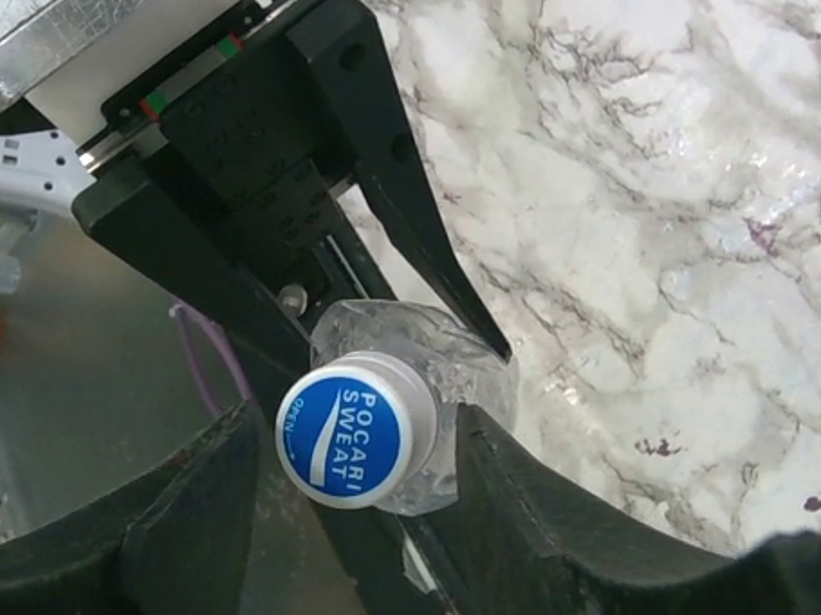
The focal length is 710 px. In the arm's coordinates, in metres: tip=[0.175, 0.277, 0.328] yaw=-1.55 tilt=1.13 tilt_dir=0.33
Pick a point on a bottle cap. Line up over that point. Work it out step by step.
Bottle cap: pixel (359, 419)
Where the gripper would land: (354, 418)
Gap right in the picture: about 0.006 m
Gap up in the picture: about -0.001 m
Picture right, in the arm's axes = (cos(yaw), sin(yaw)) = (cos(-1.55), sin(-1.55)) = (0.021, -1.000)
Picture up, in the arm's axes = (-sin(yaw), cos(yaw)) = (1.000, 0.021)
Move = gap right * picture right + gap up * picture up = 0.006 * (0.021, -1.000) + (-0.001) * (1.000, 0.021) = (-0.001, -0.006) m
Target = tip + move = (0.175, 0.277) + (-0.001, -0.006) = (0.174, 0.271) m
Distance to move = sqrt((-0.001)^2 + (-0.006)^2) = 0.006 m
Lined up to begin with (within 0.02 m)? 0.006 < 0.02, so yes
